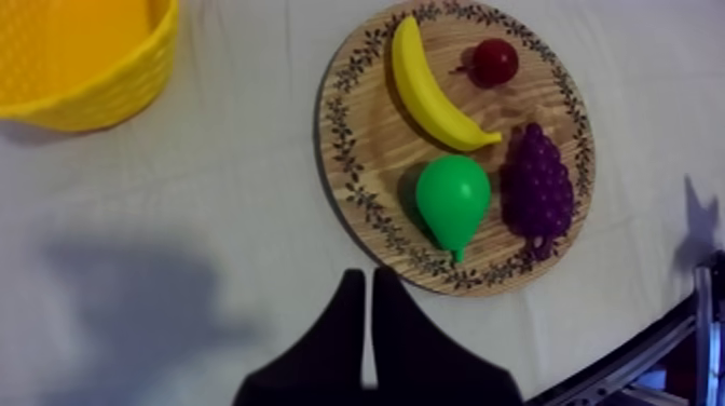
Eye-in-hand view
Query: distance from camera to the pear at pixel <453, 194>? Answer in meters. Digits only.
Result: 0.370
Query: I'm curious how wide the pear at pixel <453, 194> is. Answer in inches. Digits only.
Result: 2.7
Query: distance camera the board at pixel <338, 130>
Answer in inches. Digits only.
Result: 15.9
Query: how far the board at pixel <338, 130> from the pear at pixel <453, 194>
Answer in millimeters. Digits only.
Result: 127
